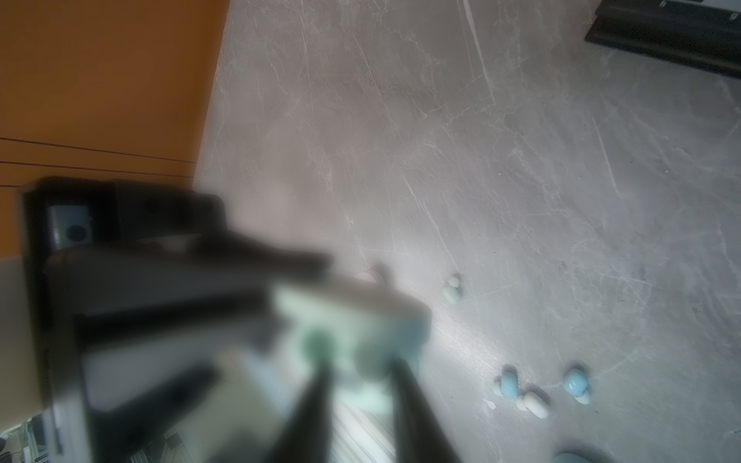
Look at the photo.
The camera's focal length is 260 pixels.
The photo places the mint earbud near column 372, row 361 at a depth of 10.8 cm.
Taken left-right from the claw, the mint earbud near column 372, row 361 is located 0.6 cm right.
